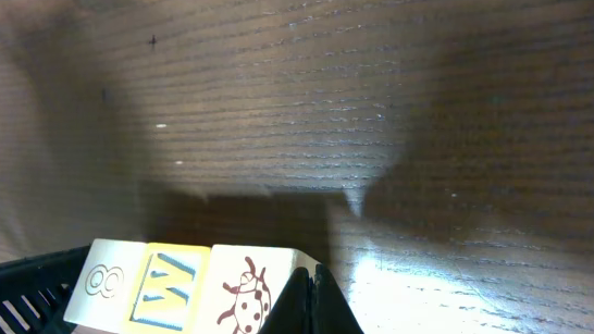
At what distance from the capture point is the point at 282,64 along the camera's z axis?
4.86 inches

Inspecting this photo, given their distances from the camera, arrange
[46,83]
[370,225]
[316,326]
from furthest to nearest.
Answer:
[46,83]
[370,225]
[316,326]

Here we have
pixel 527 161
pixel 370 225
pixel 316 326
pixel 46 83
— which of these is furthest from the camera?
pixel 46 83

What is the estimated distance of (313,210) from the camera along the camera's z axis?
4.89 inches

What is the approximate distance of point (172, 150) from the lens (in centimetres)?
14.9

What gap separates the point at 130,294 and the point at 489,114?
0.13 metres

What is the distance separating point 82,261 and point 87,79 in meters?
0.08

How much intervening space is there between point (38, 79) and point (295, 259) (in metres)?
0.17

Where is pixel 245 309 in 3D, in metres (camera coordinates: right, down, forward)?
(-0.015, 0.040, 0.100)

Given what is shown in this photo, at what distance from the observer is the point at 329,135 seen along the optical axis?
0.391 ft

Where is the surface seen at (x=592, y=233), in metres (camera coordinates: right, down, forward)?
(0.078, 0.017, 0.091)

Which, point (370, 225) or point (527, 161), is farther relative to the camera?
point (370, 225)

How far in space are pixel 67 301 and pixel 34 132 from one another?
10.1 cm

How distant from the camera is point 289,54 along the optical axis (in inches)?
4.79

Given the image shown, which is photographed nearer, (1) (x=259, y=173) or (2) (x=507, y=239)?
(2) (x=507, y=239)

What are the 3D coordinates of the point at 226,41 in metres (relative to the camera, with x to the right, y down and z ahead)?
(-0.026, -0.047, 0.132)

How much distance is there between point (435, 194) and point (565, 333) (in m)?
0.05

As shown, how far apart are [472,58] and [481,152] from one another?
0.088 feet

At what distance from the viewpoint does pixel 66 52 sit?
0.561 ft

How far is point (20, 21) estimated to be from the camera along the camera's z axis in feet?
0.60

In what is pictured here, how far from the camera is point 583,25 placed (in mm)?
87

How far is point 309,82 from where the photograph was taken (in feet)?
0.39
